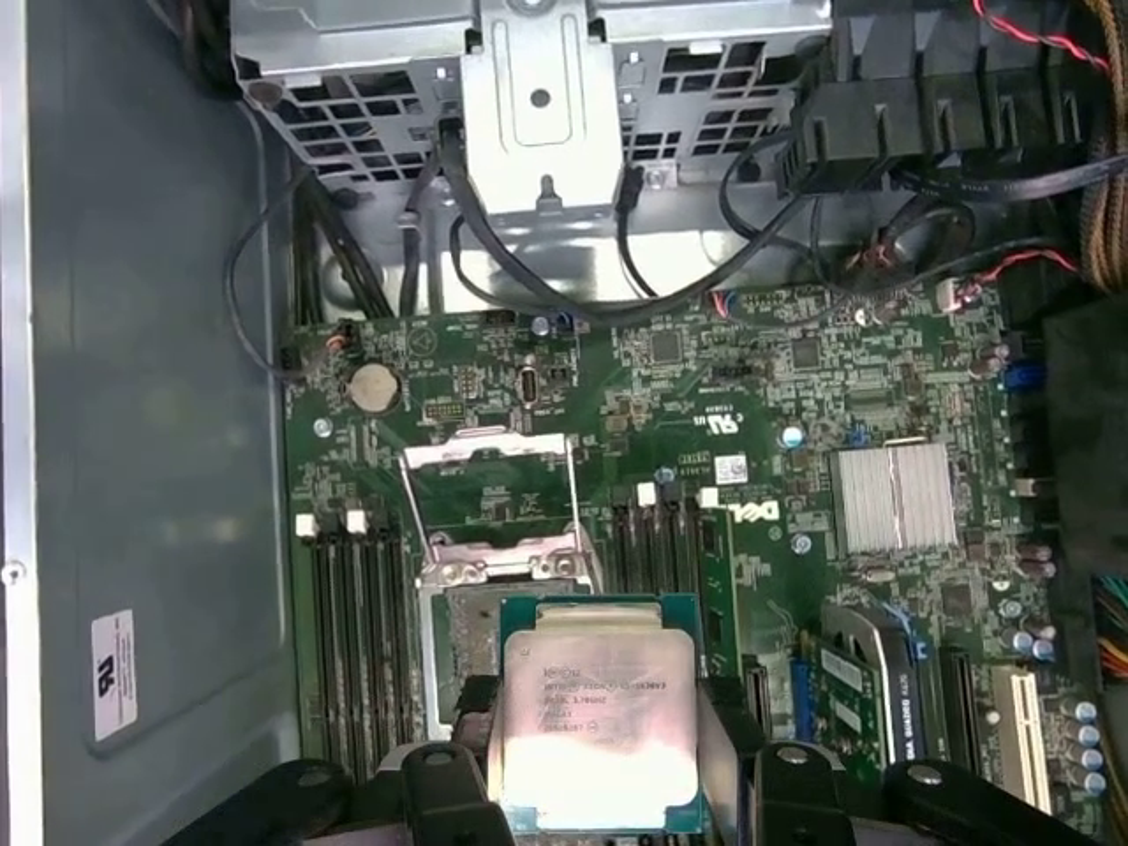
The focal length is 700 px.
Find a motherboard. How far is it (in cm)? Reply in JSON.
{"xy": [808, 476], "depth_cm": 28.8}
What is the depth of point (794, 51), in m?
0.23
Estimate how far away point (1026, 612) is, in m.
0.28
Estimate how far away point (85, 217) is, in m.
0.17
